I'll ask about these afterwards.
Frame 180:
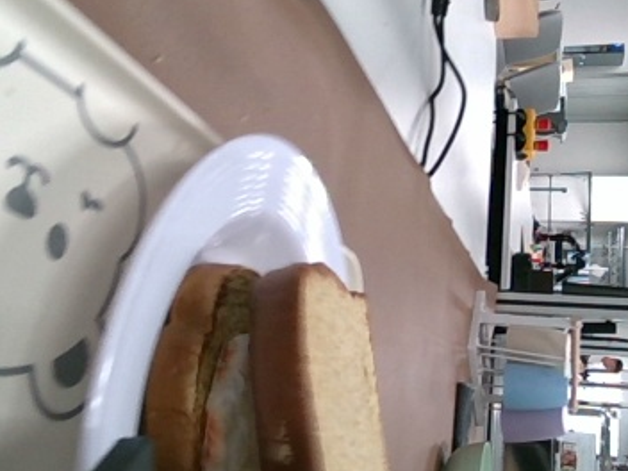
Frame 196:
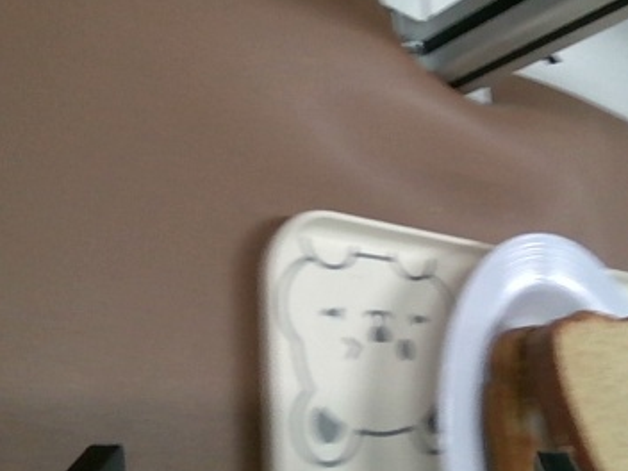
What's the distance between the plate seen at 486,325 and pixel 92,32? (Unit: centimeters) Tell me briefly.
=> Best guess: 22.4 centimetres.
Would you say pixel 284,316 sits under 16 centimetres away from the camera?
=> no
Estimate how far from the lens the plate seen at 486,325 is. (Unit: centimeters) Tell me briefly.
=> Estimated at 34.3 centimetres.
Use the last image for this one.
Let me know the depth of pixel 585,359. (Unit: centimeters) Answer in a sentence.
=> It's about 33.0 centimetres away.
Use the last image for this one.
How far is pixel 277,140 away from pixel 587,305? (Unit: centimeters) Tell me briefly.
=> 22.0 centimetres
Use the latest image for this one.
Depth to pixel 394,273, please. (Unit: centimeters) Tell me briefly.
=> Depth: 35.4 centimetres.
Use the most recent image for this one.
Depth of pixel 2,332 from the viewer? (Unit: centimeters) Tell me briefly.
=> Somewhere near 23.5 centimetres.
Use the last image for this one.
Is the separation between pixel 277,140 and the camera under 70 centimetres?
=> yes
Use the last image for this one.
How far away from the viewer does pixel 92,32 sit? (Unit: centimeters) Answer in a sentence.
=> I'd say 28.3 centimetres.
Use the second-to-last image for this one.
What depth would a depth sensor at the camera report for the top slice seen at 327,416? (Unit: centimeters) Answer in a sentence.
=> It's about 22.0 centimetres away.
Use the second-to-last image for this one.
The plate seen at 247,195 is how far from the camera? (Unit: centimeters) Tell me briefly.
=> Close to 26.6 centimetres.
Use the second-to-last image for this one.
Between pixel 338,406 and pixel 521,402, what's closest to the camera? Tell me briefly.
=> pixel 338,406
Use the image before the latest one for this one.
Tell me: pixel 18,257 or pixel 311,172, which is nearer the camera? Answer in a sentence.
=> I'd say pixel 18,257.
